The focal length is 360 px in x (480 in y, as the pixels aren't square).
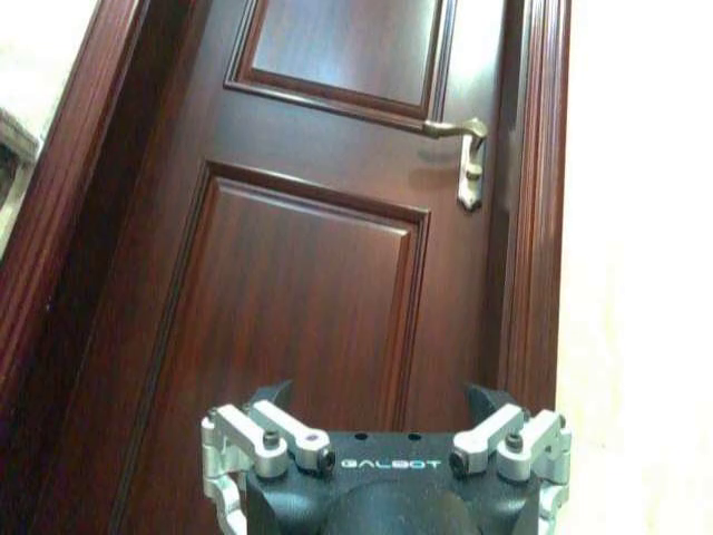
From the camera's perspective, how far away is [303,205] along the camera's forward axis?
2.199 ft

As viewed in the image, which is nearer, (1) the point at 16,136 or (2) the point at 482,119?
(1) the point at 16,136

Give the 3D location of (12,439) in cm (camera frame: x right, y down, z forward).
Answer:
(-49.5, 17.9, 50.8)

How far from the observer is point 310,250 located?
653 millimetres

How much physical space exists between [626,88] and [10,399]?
102.0 centimetres

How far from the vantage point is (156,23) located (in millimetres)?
663

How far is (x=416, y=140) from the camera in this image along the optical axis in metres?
0.700

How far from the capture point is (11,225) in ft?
1.773

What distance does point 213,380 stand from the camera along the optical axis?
60.4 centimetres

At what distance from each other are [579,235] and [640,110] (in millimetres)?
215

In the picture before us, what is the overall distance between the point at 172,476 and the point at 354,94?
60.6cm

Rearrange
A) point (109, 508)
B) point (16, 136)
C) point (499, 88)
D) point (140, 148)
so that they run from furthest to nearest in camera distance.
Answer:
1. point (499, 88)
2. point (140, 148)
3. point (109, 508)
4. point (16, 136)

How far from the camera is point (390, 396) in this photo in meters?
0.600

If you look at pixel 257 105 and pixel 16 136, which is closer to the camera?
pixel 16 136

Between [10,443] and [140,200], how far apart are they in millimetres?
332

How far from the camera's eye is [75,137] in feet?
1.865

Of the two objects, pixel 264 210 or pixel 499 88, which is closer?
pixel 264 210

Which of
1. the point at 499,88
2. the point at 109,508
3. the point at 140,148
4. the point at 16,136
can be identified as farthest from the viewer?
the point at 499,88

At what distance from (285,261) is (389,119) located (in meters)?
0.289

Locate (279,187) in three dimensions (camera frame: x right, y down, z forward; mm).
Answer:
(-156, -117, 676)

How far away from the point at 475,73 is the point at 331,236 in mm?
392

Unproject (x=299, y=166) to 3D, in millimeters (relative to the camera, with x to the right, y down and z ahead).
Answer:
(-120, -148, 683)

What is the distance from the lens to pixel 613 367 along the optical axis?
518 millimetres
